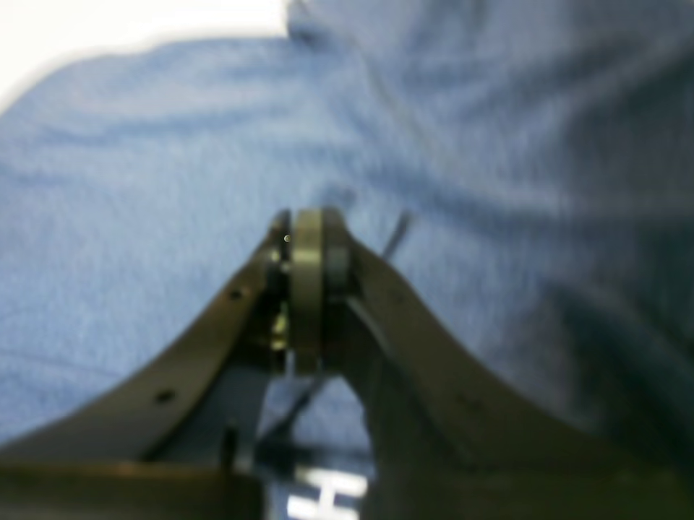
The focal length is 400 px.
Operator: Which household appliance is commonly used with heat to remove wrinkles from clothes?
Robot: An iron
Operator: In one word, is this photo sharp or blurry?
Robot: Blurry
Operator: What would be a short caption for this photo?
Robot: Robot gripper over blue fabric
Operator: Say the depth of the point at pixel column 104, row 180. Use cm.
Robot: 30 cm
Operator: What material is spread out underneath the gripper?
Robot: Blue fabric
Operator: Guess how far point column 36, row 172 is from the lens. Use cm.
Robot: 33 cm
